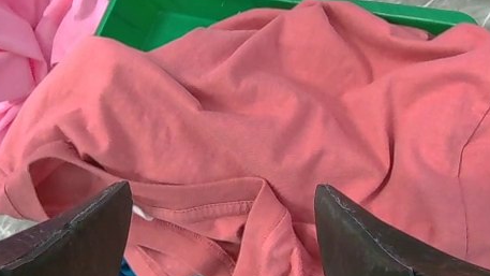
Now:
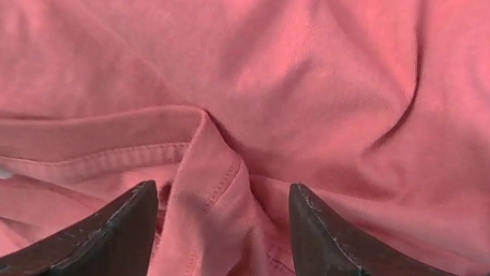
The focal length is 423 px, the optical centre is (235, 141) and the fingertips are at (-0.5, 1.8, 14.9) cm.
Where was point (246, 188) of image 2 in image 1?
[290, 225]
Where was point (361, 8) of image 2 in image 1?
[358, 119]
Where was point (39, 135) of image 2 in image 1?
[171, 194]
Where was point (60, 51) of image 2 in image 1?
[186, 147]
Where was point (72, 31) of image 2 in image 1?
[193, 137]
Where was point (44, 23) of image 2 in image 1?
[178, 132]
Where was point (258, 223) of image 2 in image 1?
[297, 246]
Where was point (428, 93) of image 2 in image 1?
[397, 167]
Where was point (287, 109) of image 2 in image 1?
[312, 178]
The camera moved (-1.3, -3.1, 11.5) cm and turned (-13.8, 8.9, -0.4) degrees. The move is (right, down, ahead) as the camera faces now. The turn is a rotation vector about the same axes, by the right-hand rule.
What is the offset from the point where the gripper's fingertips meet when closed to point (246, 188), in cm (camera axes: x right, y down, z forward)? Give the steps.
In image 1: (290, 225)
Lens distortion: small
Without the rotation = (290, 225) rotated by (13.8, -8.9, 0.4) degrees = (223, 122)
Disparity in y = 122 - 188 = -66 px
Pixels from centre = 122 - 141 = -19 px
Depth = (focal length × move down - pixels from centre × move ahead) / disparity = (423 × (-3.1) - (-19) × 11.5) / (-66) = (-1311.3 - (-218.5)) / (-66) = -1092.8 / (-66) = 16.6 cm
Right of the camera = (x - centre x) × depth / focal length = (246 - 235) × 16.6 / 423 = 0.4 cm
Down from the camera = (y - centre y) × depth / focal length = (188 - 141) × 16.6 / 423 = 1.8 cm
Offset = (right, down, depth) - fingertips = (0.4, 1.8, 16.6) - (-0.5, 1.8, 14.9) = (0.9, 0.0, 1.7) cm
If I closed now, would that point be between the fingertips? maybe
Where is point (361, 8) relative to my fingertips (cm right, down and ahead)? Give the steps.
In image 1: (358, 119)
Lens distortion: small
Without the rotation = (358, 119) rotated by (13.8, -8.9, 0.4) degrees = (293, 16)
Disparity in x = 293 - 361 = -68 px
Pixels from centre = 293 - 235 = 58 px
Depth = (focal length × move right - pixels from centre × move ahead) / disparity = (423 × (-1.3) - 58 × 11.5) / (-68) = (-549.9 - 667) / (-68) = -1216.9 / (-68) = 17.9 cm
Right of the camera = (x - centre x) × depth / focal length = (361 - 235) × 17.9 / 423 = 5.3 cm
Down from the camera = (y - centre y) × depth / focal length = (8 - 141) × 17.9 / 423 = -5.6 cm
Offset = (right, down, depth) - fingertips = (5.3, -5.6, 17.9) - (-0.5, 1.8, 14.9) = (5.8, -7.4, 3.0) cm
If I closed now, would that point be between the fingertips? no
